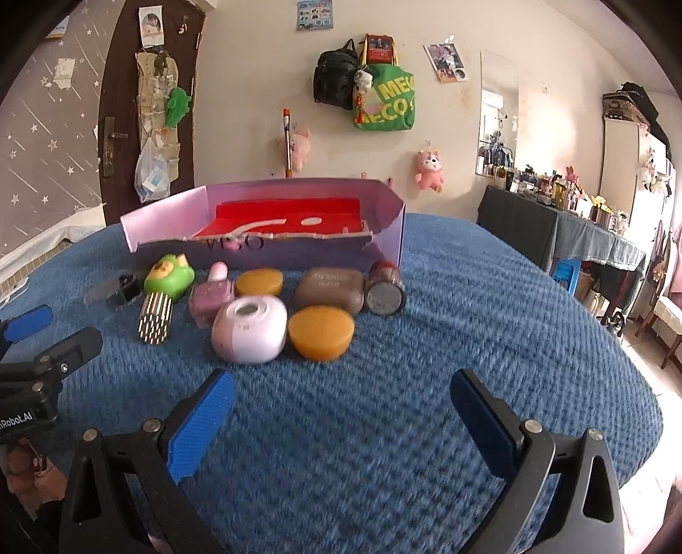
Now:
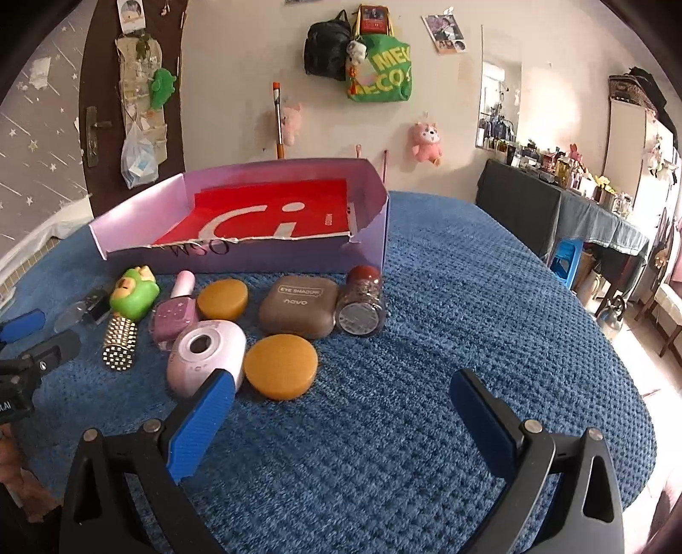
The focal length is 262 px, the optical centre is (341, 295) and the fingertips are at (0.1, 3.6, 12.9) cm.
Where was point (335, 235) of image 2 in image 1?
[360, 235]
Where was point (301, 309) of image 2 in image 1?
[334, 289]
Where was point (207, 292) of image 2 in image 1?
[245, 276]
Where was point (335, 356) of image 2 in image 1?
[365, 328]
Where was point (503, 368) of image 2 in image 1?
[509, 339]
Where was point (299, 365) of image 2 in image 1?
[338, 326]
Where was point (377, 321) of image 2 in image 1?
[400, 300]
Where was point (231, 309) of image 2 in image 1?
[269, 290]
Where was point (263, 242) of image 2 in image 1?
[296, 239]
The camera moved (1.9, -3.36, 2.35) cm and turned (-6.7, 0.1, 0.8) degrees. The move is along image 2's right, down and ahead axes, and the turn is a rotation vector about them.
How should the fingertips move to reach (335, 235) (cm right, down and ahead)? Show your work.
In image 1: (360, 235)
Lens distortion: small
Without the rotation = (360, 235) rotated by (6.7, -0.1, -0.8) degrees = (359, 201)
Shift in y = 201 − 235 = -34 px
Pixels from centre = 201 − 295 = -94 px
Depth = (focal length × move down − pixels from centre × move ahead) ÷ shift = (262 × (-3.36) − (-94) × 2.35) ÷ (-34) = (-880.32 − (-220.9)) ÷ (-34) = -659.42 ÷ (-34) = 19.4 cm
Right of the camera = (x − centre x) × depth ÷ focal length = (335 − 341) × 19.4 ÷ 262 = -0.4 cm
Down from the camera = (y − centre y) × depth ÷ focal length = (235 − 295) × 19.4 ÷ 262 = -4.4 cm
From the fingertips = (right, down, depth) − fingertips = (-0.4, -4.4, 19.4) − (0.1, 3.6, 12.9) = (-0.5, -8.0, 6.5) cm
Between the fingers? no
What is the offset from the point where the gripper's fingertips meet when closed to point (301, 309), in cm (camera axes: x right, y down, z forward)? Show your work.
In image 1: (334, 289)
Lens distortion: small
Without the rotation = (334, 289) rotated by (6.7, -0.1, -0.8) degrees = (333, 258)
Shift in y = 258 − 309 = -51 px
Pixels from centre = 258 − 295 = -37 px
Depth = (focal length × move down − pixels from centre × move ahead) ÷ shift = (262 × (-3.36) − (-37) × 2.35) ÷ (-51) = (-880.32 − (-86.95)) ÷ (-51) = -793.37 ÷ (-51) = 15.6 cm
Right of the camera = (x − centre x) × depth ÷ focal length = (301 − 341) × 15.6 ÷ 262 = -2.4 cm
Down from the camera = (y − centre y) × depth ÷ focal length = (309 − 295) × 15.6 ÷ 262 = 0.8 cm
From the fingertips = (right, down, depth) − fingertips = (-2.4, 0.8, 15.6) − (0.1, 3.6, 12.9) = (-2.5, -2.8, 2.7) cm
Between the fingers? no
